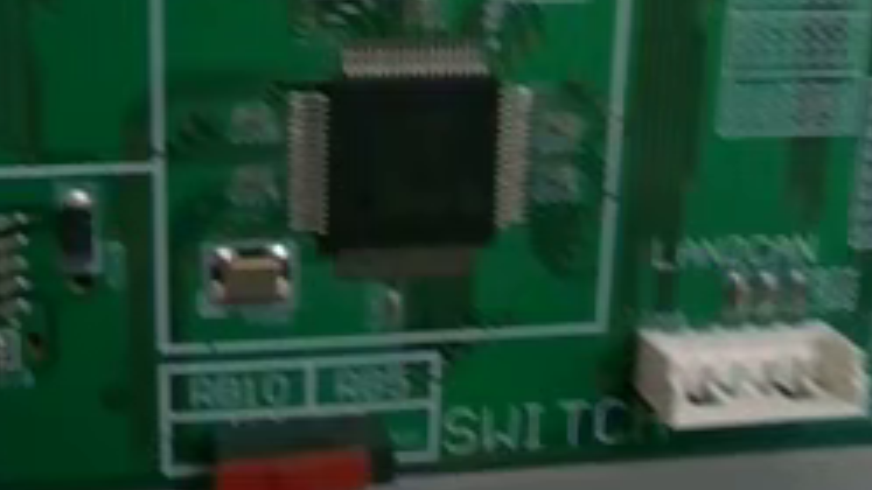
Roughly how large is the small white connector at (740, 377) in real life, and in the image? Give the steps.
True size ≈ 1.3 cm
Edges: (635, 383), (866, 372)
Size in the image = √((866 − 635)² + (383 − 372)²) = 231 px
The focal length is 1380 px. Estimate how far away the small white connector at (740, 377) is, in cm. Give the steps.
Distance from the camera = focal length × true size / size in the image = 1380 × 1.3 / 231 = 7.8 cm
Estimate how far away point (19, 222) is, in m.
0.075
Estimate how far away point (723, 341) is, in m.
0.083
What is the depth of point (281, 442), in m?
0.080
